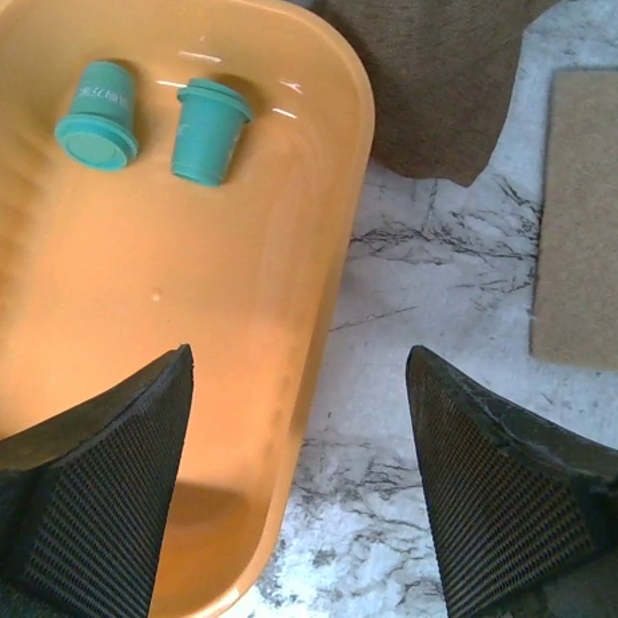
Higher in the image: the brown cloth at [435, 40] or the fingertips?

the brown cloth at [435, 40]

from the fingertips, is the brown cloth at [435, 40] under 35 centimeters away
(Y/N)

Y

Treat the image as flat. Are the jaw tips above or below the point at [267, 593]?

above

